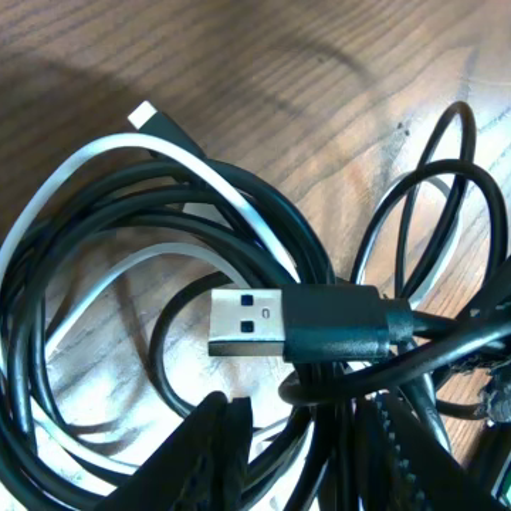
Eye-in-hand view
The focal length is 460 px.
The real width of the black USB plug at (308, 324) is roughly 1.5 cm.
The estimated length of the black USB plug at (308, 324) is 3.9 cm.
